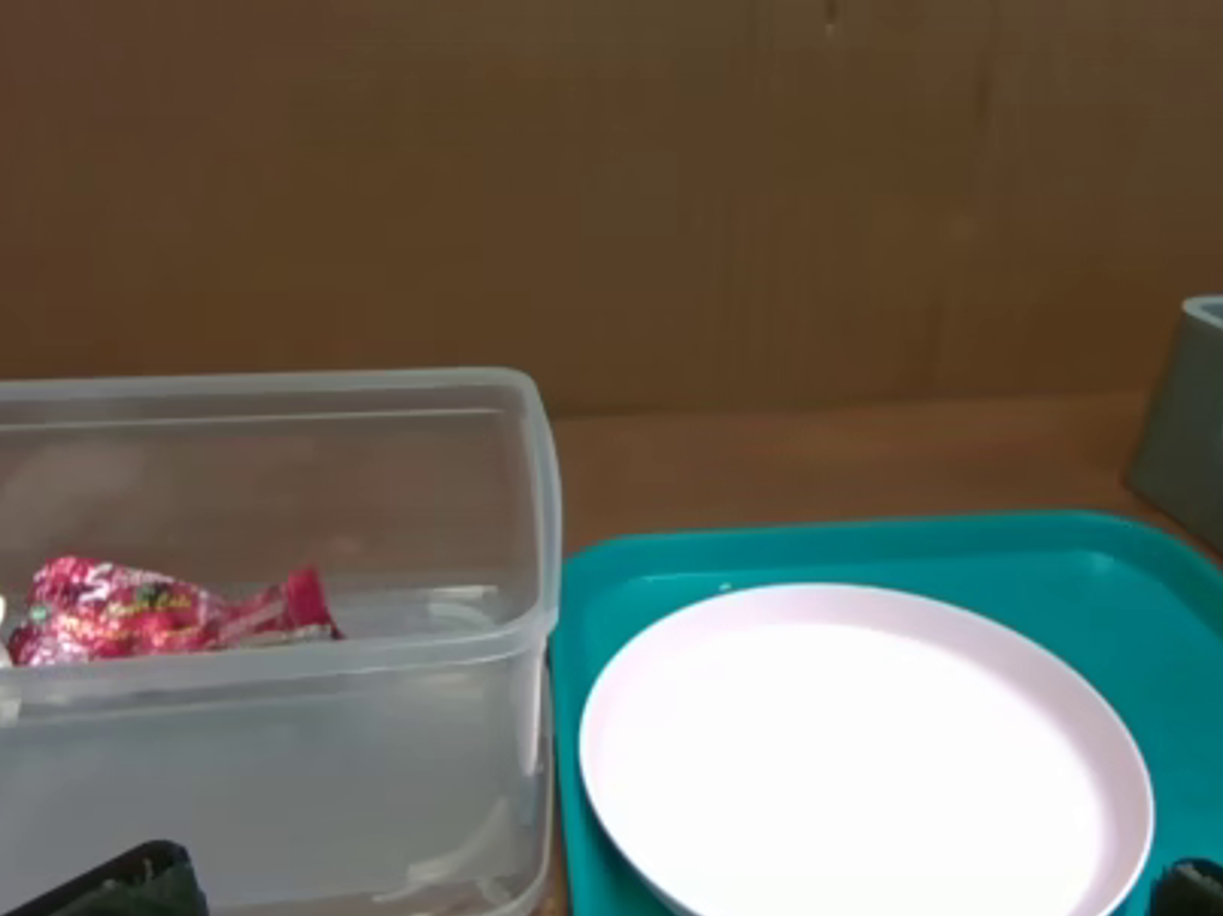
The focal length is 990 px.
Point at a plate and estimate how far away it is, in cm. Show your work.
Location: (869, 774)
Opposite edges: (587, 788), (1151, 788)
Apparent span = 1151 - 587 = 564 px
Physical span ~ 18.0 cm
Distance from the camera = focal length * physical span / apparent span = 990 * 18.0 / 564 = 31.6 cm
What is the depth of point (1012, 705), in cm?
36.7
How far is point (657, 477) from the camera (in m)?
0.553
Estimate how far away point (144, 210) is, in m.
0.523
